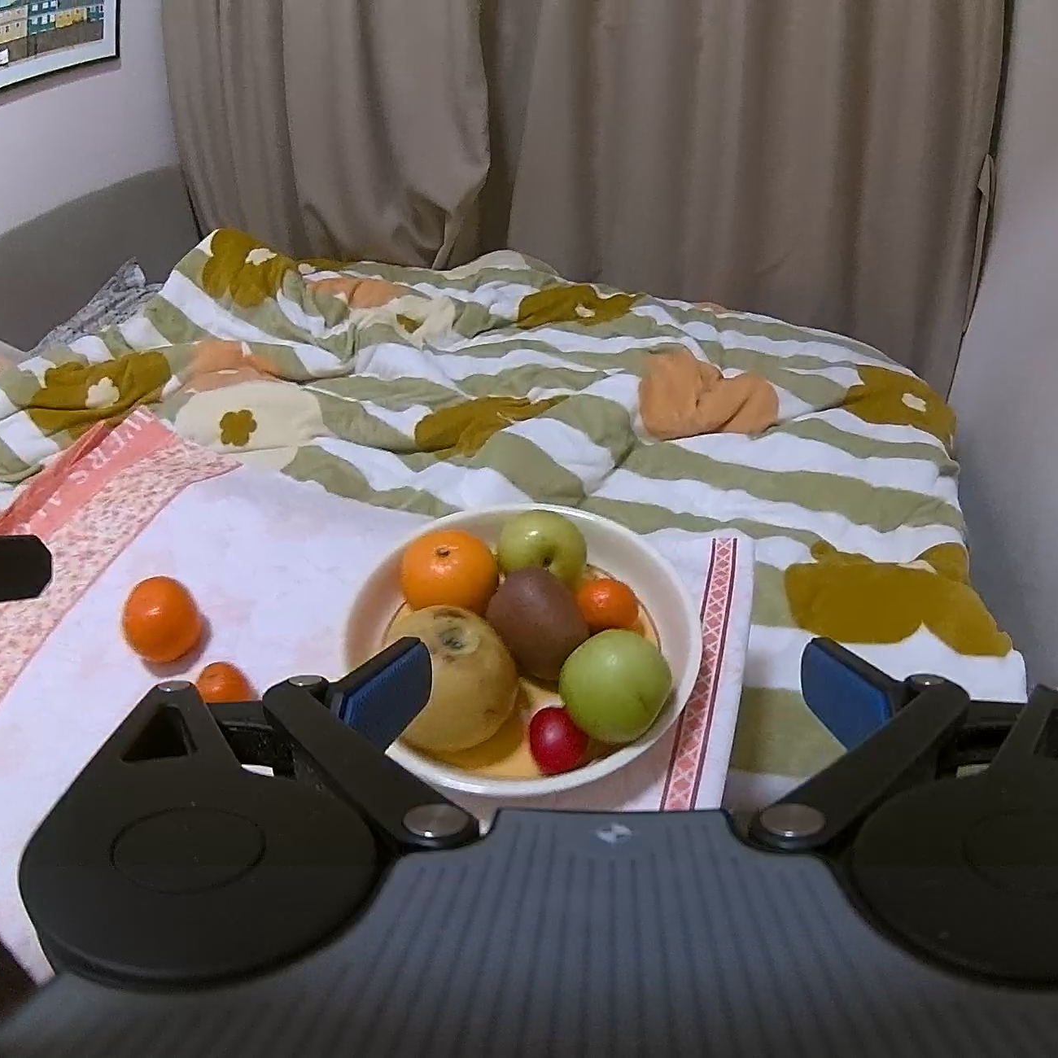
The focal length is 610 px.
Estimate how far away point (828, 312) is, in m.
1.344
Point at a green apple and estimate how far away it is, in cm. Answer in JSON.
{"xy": [614, 684], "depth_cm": 26.1}
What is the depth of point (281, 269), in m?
1.066
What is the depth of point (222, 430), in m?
0.797
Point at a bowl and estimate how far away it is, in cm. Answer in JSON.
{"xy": [618, 553], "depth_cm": 38.2}
